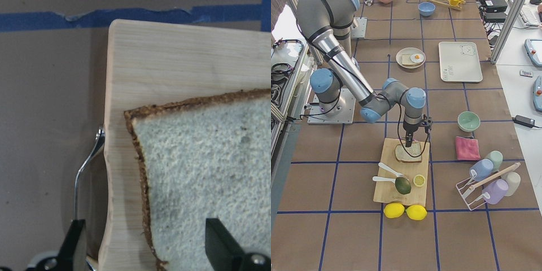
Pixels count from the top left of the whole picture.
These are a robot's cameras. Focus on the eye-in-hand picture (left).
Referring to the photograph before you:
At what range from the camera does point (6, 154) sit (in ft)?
0.55

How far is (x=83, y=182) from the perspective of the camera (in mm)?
179

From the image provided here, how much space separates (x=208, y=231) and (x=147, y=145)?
58 mm

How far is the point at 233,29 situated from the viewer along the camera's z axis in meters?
0.16

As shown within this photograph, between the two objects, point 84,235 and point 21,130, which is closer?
point 84,235

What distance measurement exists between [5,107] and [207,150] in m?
0.13

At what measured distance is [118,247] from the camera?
182mm

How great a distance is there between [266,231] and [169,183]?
0.08 metres

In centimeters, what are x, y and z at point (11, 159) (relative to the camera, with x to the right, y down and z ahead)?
(-8.1, 1.6, 16.7)

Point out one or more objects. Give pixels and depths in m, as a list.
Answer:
- bread [220, 180]: 0.164 m
- cutting board [169, 62]: 0.158 m

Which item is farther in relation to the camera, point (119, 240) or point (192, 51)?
point (119, 240)

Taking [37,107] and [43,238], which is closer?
[37,107]

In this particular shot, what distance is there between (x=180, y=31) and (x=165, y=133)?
0.201 feet

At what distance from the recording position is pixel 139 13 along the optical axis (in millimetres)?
158

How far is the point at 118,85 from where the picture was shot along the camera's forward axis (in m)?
0.16

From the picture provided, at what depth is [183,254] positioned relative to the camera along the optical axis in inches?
6.68

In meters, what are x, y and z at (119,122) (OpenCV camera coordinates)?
(-0.010, -0.008, 0.161)

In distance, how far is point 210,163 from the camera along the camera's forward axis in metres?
0.16
